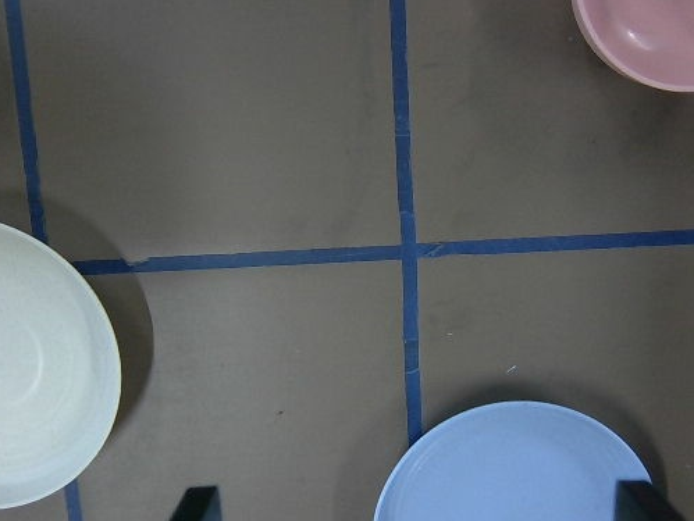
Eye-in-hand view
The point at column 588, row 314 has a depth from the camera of forty-four centimetres.
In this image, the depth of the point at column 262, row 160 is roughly forty-three centimetres.
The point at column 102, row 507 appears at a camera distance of forty-seven centimetres.
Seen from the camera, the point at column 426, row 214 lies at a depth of forty-three centimetres.
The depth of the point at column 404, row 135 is forty-two centimetres.
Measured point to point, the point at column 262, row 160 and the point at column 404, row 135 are nine centimetres apart.
